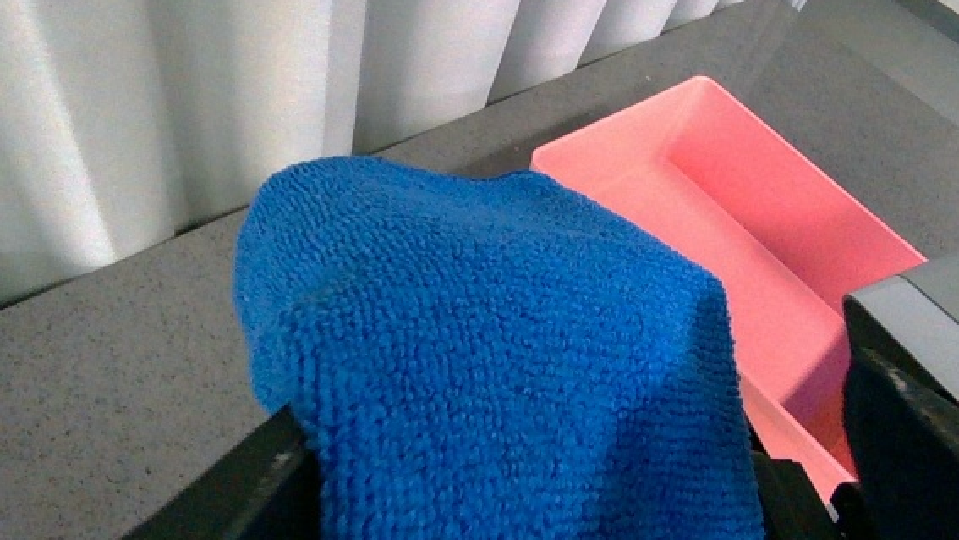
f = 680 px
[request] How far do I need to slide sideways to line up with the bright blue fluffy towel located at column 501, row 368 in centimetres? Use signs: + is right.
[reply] -1.4
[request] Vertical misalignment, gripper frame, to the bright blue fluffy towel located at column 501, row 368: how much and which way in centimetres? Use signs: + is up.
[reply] 0.7
